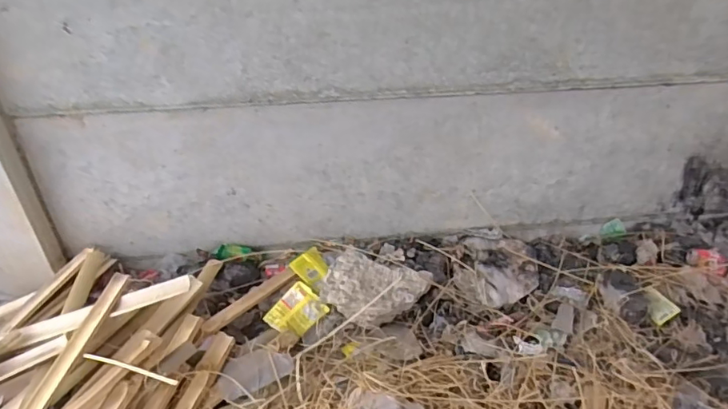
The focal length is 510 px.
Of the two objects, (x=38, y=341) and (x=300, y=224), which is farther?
(x=300, y=224)

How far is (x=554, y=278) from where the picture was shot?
4.088ft

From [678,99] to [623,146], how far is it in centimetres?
15.2

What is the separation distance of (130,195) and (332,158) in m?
0.47

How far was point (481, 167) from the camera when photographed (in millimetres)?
1216

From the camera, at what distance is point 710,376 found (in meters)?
1.03

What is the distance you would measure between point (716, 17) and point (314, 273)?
1.03 meters

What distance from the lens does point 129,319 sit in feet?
3.32

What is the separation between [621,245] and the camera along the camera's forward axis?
4.278 feet

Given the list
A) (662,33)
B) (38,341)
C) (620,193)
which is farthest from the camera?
(620,193)

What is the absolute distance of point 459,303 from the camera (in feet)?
3.84

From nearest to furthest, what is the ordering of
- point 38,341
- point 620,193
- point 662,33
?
point 38,341 → point 662,33 → point 620,193

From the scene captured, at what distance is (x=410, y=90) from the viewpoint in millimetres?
1078

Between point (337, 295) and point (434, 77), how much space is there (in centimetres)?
50.9

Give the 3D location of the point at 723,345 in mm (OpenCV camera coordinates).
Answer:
(783, 307, 1107)

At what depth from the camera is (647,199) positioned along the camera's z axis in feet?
4.34

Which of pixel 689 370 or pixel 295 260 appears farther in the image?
pixel 295 260

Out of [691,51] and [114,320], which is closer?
[114,320]

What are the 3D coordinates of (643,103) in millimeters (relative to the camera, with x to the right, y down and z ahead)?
(644, -233, 1172)

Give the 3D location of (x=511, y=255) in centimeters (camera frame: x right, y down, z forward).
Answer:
(36.9, 12.7, 127.0)

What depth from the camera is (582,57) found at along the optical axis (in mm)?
1076

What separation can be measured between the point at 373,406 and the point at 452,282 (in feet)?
1.32

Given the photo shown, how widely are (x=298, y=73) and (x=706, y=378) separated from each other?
1036mm
